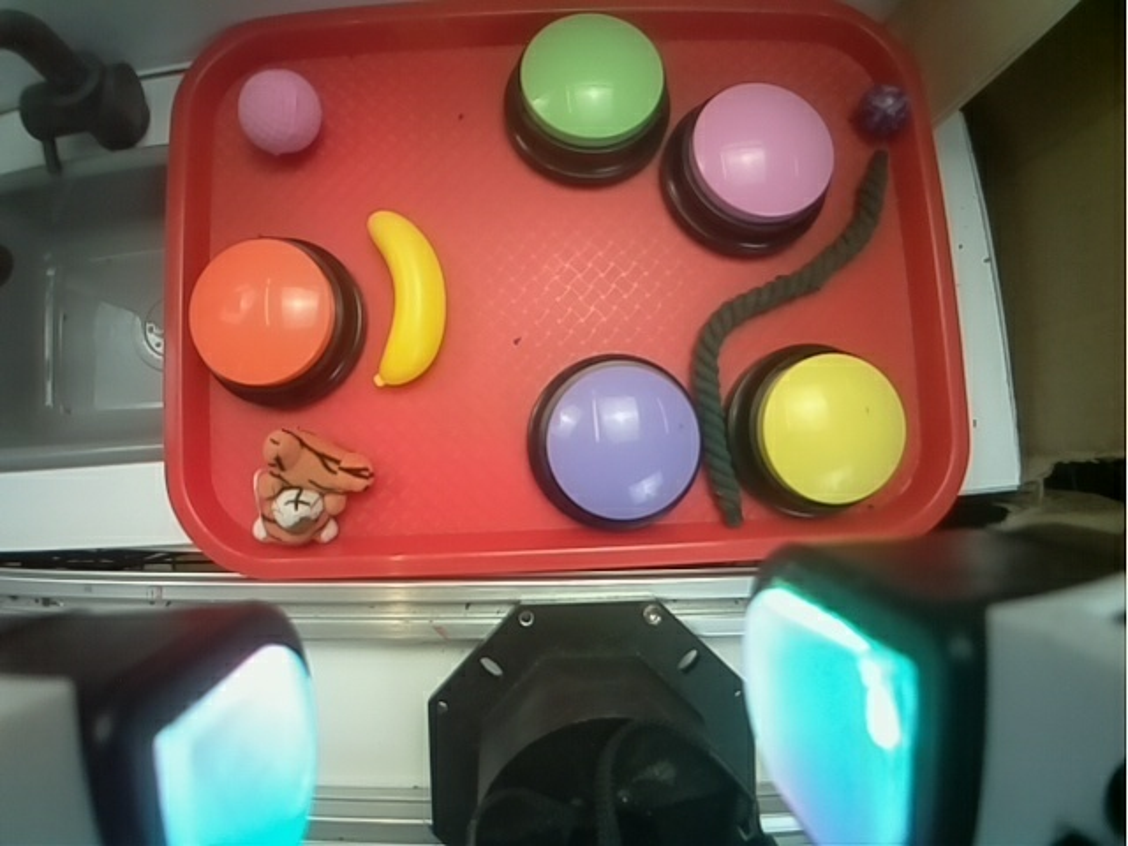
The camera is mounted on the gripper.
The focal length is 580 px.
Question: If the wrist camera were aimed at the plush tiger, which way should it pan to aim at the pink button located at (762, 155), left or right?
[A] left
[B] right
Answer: [B] right

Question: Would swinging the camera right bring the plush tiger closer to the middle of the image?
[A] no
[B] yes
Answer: [A] no

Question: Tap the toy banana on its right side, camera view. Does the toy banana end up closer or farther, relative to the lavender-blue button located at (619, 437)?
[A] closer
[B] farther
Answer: [B] farther

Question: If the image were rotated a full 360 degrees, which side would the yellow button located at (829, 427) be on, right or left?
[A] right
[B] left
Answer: [A] right

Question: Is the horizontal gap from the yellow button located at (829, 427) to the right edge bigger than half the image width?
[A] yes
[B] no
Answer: [B] no

